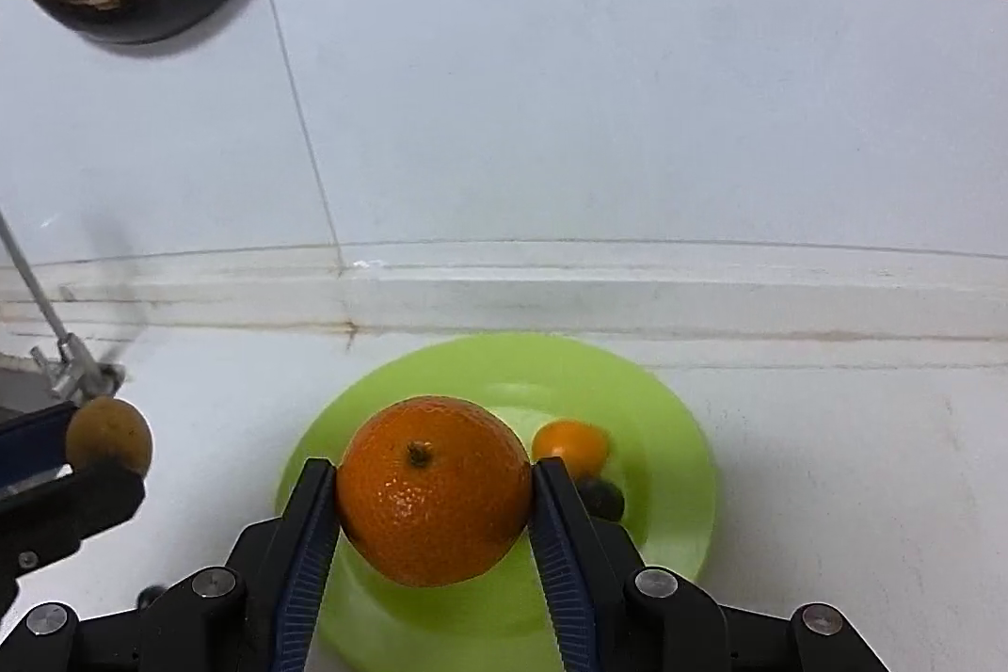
If the camera pans left, will the kiwi at (110, 435) drift toward the middle of the frame? yes
False or true: from the camera, it is false that the large orange at (435, 491) is right of the kiwi at (110, 435)? false
